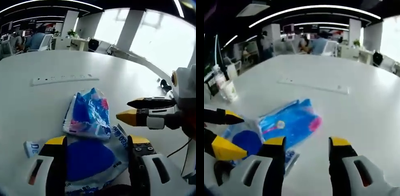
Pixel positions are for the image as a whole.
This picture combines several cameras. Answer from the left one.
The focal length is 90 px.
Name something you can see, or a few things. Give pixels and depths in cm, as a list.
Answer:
- power strip [64, 79]: 32.0 cm
- blue disc [88, 159]: 13.0 cm

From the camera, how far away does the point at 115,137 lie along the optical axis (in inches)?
7.22

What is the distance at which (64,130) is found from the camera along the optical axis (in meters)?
0.153

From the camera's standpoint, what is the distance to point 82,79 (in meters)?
0.357

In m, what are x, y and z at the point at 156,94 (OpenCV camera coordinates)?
(0.413, -0.024, 0.508)

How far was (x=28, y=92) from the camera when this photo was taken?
8.40 inches

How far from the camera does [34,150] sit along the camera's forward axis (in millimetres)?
100

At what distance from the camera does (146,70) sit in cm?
121.8

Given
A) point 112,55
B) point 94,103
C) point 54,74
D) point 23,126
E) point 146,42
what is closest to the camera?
point 23,126

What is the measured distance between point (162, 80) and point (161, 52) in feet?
5.110

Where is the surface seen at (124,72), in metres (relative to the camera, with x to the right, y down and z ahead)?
(0.190, -0.184, 0.597)

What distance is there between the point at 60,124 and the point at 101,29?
4.378 metres

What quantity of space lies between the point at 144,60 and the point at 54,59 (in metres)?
2.338

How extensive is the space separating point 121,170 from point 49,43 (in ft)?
9.377

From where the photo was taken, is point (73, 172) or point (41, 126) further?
point (41, 126)

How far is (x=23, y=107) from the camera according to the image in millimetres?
169

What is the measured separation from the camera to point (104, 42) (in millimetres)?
1947

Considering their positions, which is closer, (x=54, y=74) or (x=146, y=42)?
(x=54, y=74)
